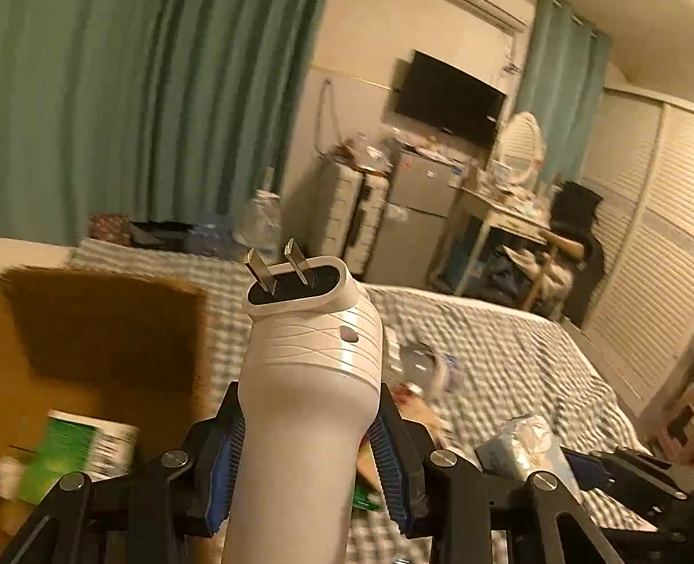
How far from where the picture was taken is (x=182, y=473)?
0.07 metres

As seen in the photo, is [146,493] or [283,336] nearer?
[146,493]

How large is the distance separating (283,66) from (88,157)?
45.96 inches

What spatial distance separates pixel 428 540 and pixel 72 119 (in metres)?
1.43

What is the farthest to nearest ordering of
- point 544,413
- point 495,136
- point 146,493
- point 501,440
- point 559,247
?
point 495,136
point 559,247
point 544,413
point 501,440
point 146,493

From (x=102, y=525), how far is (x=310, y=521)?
0.167 feet

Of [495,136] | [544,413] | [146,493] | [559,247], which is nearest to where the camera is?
[146,493]

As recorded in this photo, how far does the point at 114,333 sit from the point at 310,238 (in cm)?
177.5

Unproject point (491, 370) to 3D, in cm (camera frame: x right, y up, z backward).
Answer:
(24.4, -14.2, -54.2)

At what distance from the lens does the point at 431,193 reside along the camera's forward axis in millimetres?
1827

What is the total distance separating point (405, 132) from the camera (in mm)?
1971

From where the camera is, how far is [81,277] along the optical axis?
0.24 metres

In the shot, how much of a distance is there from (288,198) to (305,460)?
2063 mm

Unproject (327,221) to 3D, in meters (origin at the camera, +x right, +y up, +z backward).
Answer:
(-0.098, 0.311, -1.791)

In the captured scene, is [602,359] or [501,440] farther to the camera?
[602,359]

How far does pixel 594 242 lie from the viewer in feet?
4.75

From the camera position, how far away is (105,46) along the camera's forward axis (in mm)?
896

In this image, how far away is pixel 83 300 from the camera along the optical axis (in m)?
0.25

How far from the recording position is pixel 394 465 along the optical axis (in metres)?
0.08

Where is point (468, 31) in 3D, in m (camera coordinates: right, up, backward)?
(0.821, 1.588, -1.734)

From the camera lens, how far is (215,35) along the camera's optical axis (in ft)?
4.97

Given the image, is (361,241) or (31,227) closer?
(31,227)

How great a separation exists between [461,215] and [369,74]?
1.00 metres
